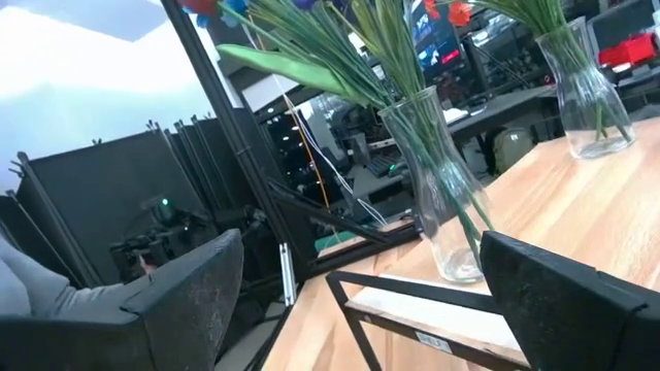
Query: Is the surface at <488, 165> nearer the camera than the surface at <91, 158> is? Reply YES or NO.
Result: NO
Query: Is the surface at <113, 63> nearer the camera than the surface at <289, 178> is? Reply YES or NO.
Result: YES
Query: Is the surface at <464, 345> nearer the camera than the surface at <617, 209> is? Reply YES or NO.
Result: YES
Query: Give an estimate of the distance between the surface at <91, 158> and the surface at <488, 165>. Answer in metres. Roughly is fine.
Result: Roughly 3.4 meters in a straight line.
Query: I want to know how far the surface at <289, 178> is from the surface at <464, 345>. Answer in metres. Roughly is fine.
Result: 3.8 meters
